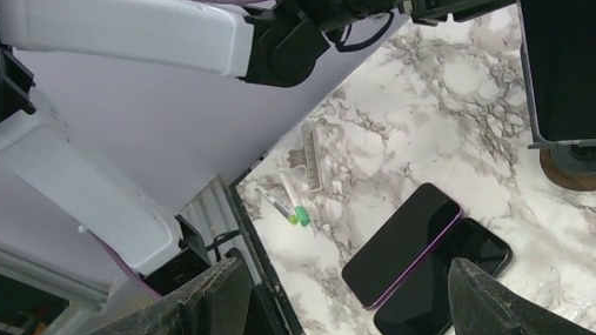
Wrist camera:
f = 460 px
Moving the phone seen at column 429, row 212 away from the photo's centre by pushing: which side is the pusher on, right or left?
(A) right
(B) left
(B) left
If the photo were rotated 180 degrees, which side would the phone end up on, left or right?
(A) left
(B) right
(A) left
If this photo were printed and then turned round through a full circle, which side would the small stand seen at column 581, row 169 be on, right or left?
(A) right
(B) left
(A) right
